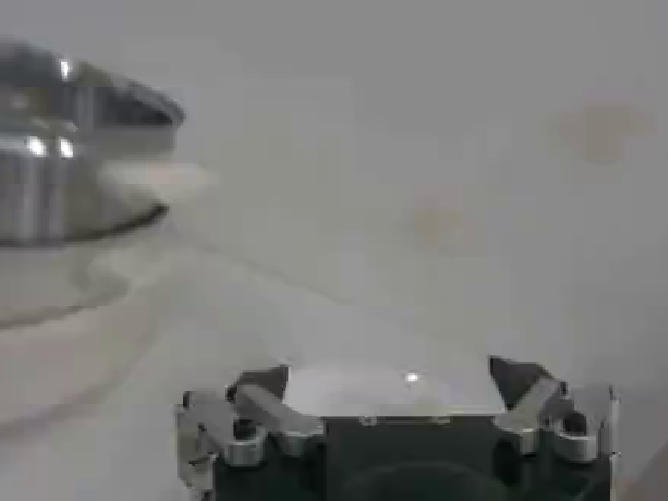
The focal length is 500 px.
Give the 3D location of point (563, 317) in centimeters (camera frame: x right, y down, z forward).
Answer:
(29.0, 8.4, 60.4)

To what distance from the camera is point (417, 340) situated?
0.664 metres

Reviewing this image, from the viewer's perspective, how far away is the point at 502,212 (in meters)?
0.583

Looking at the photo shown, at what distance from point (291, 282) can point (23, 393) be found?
0.361 metres

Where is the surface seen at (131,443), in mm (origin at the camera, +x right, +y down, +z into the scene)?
(-152, 146, 383)

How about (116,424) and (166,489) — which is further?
(116,424)

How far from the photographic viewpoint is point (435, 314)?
640mm

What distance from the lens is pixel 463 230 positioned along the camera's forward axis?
0.601m

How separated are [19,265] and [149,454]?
0.553ft

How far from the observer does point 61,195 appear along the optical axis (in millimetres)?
305

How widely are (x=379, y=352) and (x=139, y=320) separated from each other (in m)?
0.278

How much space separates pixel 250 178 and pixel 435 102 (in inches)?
9.85

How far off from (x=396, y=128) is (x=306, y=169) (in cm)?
12.3

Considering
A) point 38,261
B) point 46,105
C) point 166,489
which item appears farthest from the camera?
point 46,105

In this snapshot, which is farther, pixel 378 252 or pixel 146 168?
pixel 378 252

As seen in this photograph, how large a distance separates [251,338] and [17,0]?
0.535 metres

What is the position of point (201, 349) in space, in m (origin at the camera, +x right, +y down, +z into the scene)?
(-0.135, 0.101, 0.519)

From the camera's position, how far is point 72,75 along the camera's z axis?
469mm

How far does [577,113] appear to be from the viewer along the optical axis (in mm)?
533

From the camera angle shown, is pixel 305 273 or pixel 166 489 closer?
pixel 166 489

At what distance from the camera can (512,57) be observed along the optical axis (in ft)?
1.746

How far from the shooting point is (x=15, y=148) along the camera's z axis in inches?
10.96

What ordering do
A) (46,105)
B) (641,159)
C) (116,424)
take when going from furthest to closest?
(641,159)
(46,105)
(116,424)
